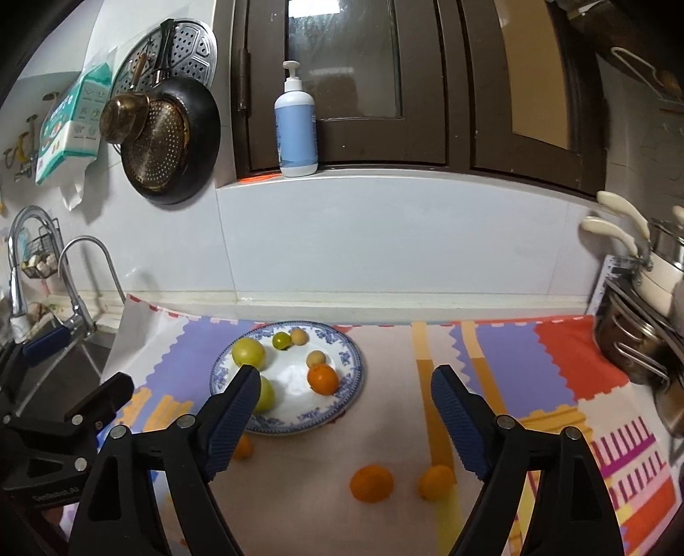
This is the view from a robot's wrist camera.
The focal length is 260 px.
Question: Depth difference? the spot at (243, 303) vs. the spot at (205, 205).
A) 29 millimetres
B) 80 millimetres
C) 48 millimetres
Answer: B) 80 millimetres

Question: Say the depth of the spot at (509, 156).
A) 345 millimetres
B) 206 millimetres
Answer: A) 345 millimetres

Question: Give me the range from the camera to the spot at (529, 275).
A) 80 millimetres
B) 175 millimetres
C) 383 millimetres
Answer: C) 383 millimetres

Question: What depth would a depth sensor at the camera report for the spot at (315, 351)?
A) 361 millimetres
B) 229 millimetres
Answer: A) 361 millimetres

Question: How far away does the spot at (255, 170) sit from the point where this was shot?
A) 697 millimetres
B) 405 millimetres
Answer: B) 405 millimetres

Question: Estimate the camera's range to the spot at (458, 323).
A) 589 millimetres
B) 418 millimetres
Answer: B) 418 millimetres

